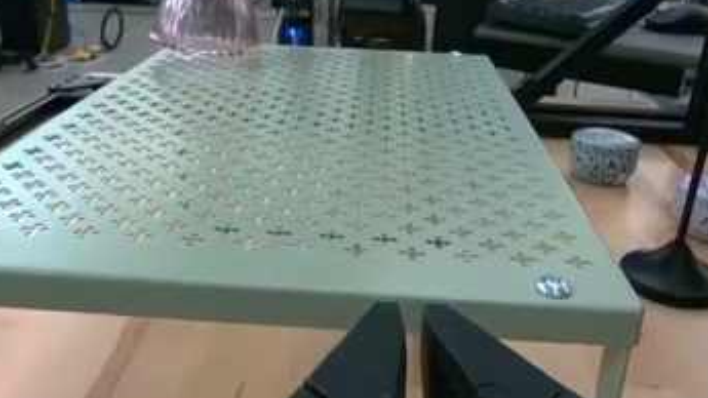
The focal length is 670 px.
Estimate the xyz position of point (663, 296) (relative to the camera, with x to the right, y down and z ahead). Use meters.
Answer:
(0.215, 0.068, 0.458)

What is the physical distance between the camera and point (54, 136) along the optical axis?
26.1cm

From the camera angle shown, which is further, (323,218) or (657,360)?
(657,360)

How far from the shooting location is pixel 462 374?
0.080 metres

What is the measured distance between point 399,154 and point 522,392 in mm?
186

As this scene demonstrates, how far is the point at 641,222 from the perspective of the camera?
60.1 centimetres

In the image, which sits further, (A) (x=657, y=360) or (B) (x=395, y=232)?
(A) (x=657, y=360)

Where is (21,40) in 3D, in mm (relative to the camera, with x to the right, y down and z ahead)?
(-1712, -816, 3419)

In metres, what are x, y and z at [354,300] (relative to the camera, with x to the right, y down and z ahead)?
(0.000, 0.027, 0.172)

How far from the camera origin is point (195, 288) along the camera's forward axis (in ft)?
0.579

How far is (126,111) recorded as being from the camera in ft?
0.953

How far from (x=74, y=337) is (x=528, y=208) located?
11.55 inches

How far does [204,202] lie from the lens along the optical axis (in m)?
0.214

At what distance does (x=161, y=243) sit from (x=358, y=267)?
0.057m

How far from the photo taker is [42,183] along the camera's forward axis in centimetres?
22.2

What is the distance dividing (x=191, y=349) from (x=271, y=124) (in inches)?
6.37

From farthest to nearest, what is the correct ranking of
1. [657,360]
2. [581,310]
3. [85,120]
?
[657,360] > [85,120] > [581,310]

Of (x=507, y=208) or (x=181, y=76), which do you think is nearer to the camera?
(x=507, y=208)

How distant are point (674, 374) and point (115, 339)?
330mm

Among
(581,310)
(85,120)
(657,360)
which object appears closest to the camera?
(581,310)

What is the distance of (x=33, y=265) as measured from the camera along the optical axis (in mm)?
179

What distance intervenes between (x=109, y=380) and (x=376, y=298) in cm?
24.6

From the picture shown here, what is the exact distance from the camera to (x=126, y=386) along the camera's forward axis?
0.360m
